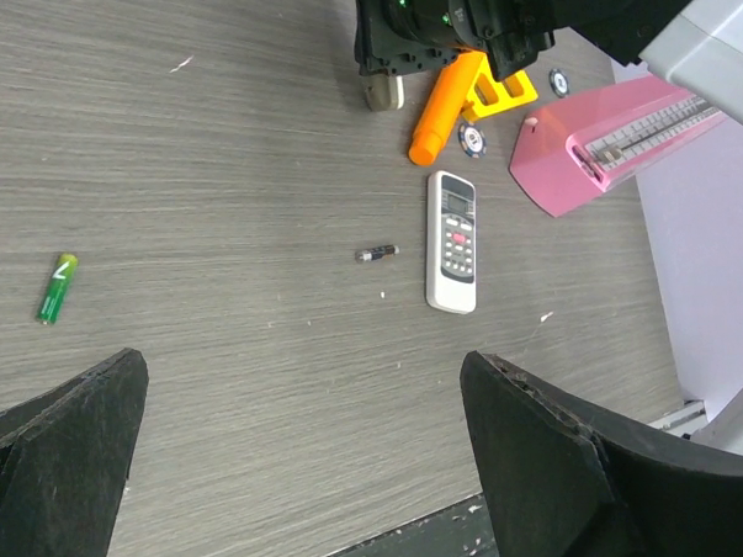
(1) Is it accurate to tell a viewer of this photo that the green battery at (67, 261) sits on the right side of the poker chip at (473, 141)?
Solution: no
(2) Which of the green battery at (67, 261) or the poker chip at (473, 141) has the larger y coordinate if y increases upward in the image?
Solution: the poker chip
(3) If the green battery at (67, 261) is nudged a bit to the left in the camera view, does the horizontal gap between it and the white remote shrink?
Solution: no
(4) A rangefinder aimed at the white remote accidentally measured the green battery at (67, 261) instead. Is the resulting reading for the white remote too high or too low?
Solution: too low
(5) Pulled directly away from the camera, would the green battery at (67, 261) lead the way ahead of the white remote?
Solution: no
